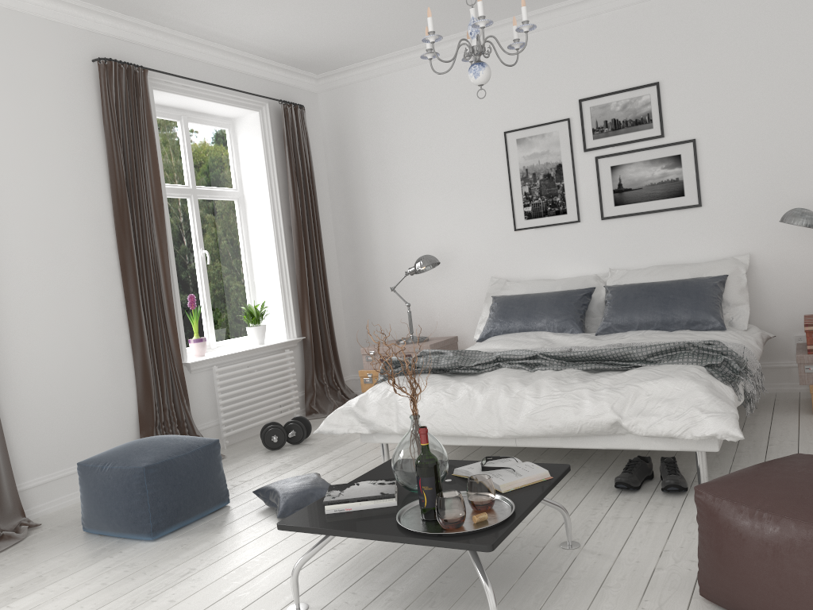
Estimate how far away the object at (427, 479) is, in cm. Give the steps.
Opposite edges: (423, 426), (432, 521)
Physical size ≈ 31.7 cm
Size in pixels = √((432 − 423)² + (521 − 426)²) = 95 px
Focal length ≈ 700 px
Depth = focal length × physical size ÷ size in pixels = 700 × 31.7 ÷ 95 = 233.6 cm
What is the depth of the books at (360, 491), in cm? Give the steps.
Opposite edges: (325, 494), (396, 487)
Physical size ≈ 26.3 cm
Size in pixels = √((396 − 325)² + (494 − 487)²) = 71 px
Depth = focal length × physical size ÷ size in pixels = 700 × 26.3 ÷ 71 = 259.3 cm
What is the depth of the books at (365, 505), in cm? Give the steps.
Opposite edges: (325, 510), (396, 502)
Physical size ≈ 26.4 cm
Size in pixels = √((396 − 325)² + (510 − 502)²) = 71 px
Depth = focal length × physical size ÷ size in pixels = 700 × 26.4 ÷ 71 = 260.3 cm
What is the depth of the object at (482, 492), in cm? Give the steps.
Opposite edges: (481, 473), (481, 511)
Physical size ≈ 12.7 cm
Size in pixels = 511 − 473 = 38 px
Depth = focal length × physical size ÷ size in pixels = 700 × 12.7 ÷ 38 = 233.9 cm
